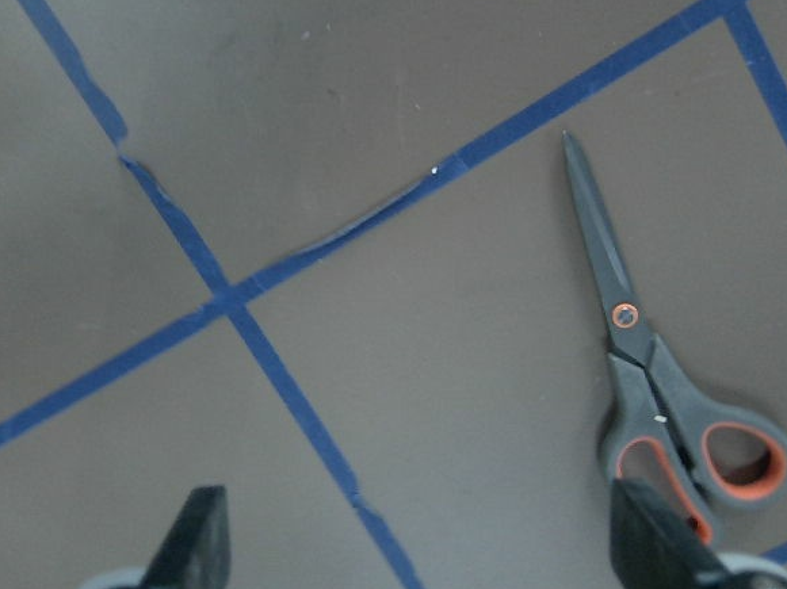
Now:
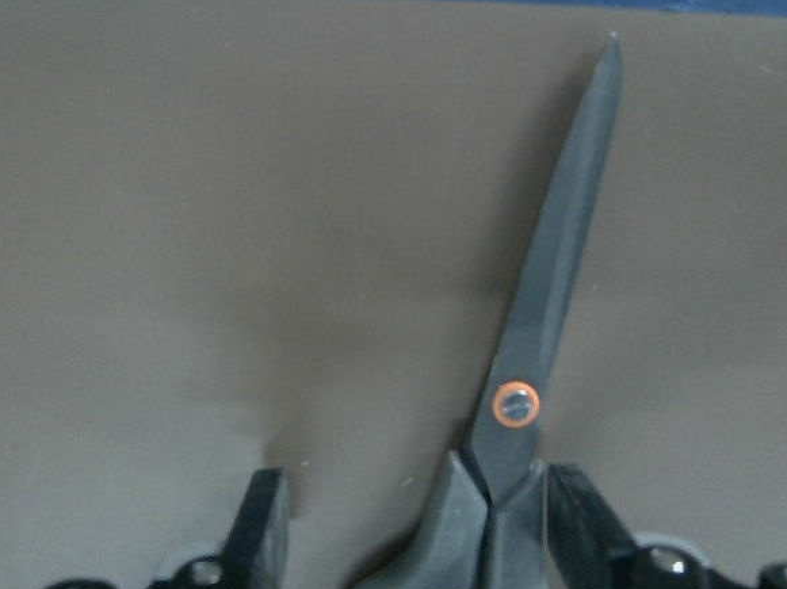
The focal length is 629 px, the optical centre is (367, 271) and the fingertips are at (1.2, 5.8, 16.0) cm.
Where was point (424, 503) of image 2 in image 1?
[611, 385]
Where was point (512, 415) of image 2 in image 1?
[626, 321]
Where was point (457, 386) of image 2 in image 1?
[592, 322]
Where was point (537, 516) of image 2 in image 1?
[669, 360]
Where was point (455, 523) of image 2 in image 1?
[631, 385]
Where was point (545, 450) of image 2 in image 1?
[656, 326]
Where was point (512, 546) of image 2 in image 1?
[666, 380]
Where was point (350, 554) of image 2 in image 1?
[590, 430]
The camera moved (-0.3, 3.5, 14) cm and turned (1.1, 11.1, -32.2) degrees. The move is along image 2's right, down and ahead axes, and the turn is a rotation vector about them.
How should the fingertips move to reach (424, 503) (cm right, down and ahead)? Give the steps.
In image 1: (611, 385)
Lens distortion: small
With the camera's turn undone = (611, 385) rotated by (-1.1, -11.1, 32.2) degrees = (390, 468)
Disparity in y = 468 - 503 = -35 px
Pixels from centre = 468 - 271 = 197 px
Depth = (focal length * move down - pixels from centre * move ahead) / disparity = (629 * 3.5 - 197 * 14) / (-35) = (2201.5 - 2758) / (-35) = -556.5 / (-35) = 15.9 cm
Right of the camera = (x - centre x) * depth / focal length = (424 - 367) * 15.9 / 629 = 1.4 cm
Down from the camera = (y - centre y) * depth / focal length = (503 - 271) * 15.9 / 629 = 5.9 cm
Offset = (right, down, depth) - fingertips = (1.4, 5.9, 15.9) - (1.2, 5.8, 16.0) = (0.2, 0.1, -0.1) cm
If I closed now, would that point be between the fingertips? yes
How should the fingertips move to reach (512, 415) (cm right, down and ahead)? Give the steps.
In image 1: (626, 321)
Lens distortion: small
With the camera's turn undone = (626, 321) rotated by (-1.1, -11.1, 32.2) degrees = (434, 422)
Disparity in x = 434 - 512 = -78 px
Pixels from centre = 434 - 367 = 67 px
Depth = (focal length * move right - pixels from centre * move ahead) / disparity = (629 * (-0.3) - 67 * 14) / (-78) = (-188.7 - 938) / (-78) = -1126.7 / (-78) = 14.4 cm
Right of the camera = (x - centre x) * depth / focal length = (512 - 367) * 14.4 / 629 = 3.3 cm
Down from the camera = (y - centre y) * depth / focal length = (415 - 271) * 14.4 / 629 = 3.3 cm
Offset = (right, down, depth) - fingertips = (3.3, 3.3, 14.4) - (1.2, 5.8, 16.0) = (2.1, -2.5, -1.6) cm
If I closed now, would that point be between the fingertips? no
